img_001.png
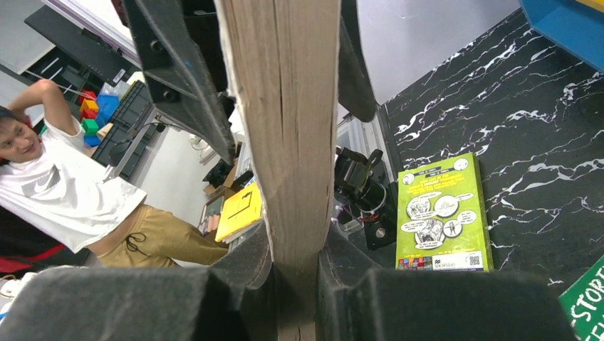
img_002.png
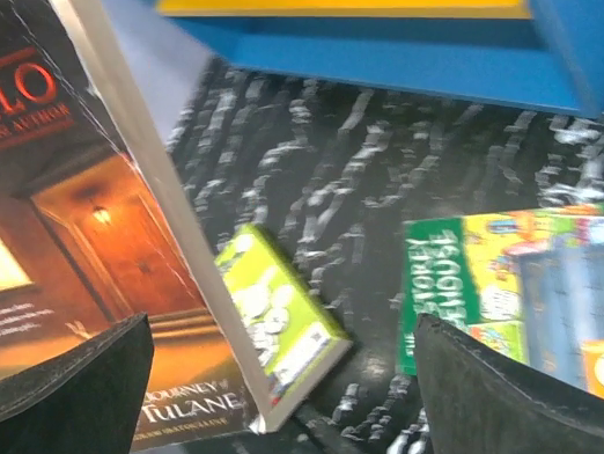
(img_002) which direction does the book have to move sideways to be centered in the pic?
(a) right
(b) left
a
